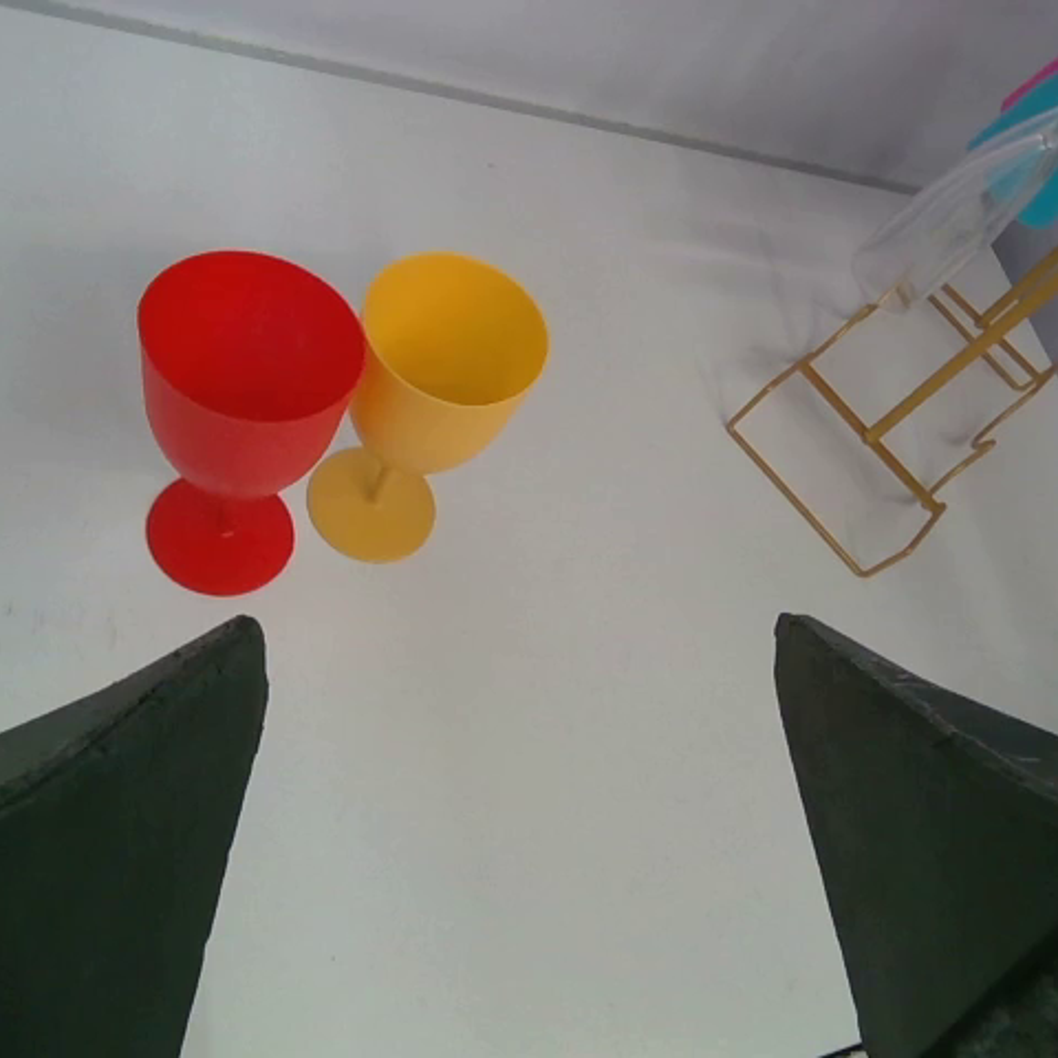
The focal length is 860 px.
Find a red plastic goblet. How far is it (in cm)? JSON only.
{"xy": [252, 347], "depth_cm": 36.9}
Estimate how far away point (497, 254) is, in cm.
62.7
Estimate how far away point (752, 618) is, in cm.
56.9
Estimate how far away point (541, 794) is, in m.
0.462
